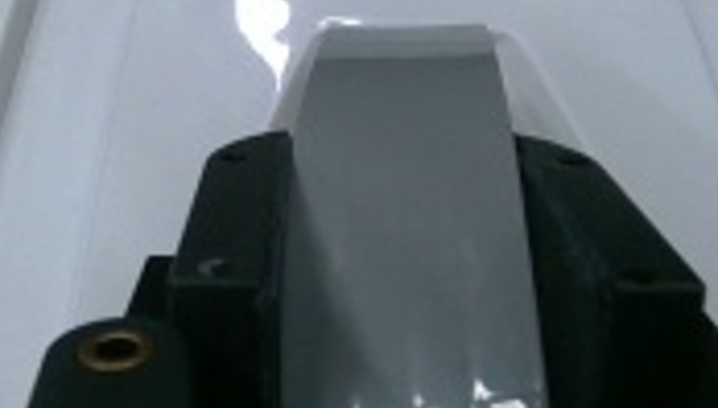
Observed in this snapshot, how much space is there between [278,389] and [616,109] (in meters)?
0.086

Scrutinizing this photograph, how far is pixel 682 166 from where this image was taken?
5.50 inches

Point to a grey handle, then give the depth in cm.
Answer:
(422, 265), 8.6 cm

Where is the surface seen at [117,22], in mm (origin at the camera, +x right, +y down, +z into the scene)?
(-42, -32, 152)

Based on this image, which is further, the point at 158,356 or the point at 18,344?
the point at 18,344

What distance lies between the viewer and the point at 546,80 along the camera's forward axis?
0.482ft

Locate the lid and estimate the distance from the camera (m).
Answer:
[55, 59], 0.146 m

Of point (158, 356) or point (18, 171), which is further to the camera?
point (18, 171)

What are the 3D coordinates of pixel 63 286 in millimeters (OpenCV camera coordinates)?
(-38, 11, 113)

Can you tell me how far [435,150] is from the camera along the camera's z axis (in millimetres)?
94

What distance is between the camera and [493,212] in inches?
3.54

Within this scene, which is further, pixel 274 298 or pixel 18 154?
pixel 18 154

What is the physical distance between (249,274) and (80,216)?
54 mm

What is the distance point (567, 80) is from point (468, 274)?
71 mm

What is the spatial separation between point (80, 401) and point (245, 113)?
7.5 centimetres

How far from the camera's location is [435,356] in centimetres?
8.2

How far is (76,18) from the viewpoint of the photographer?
0.153 m

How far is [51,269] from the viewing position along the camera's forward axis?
116 mm

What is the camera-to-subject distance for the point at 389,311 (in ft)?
0.275
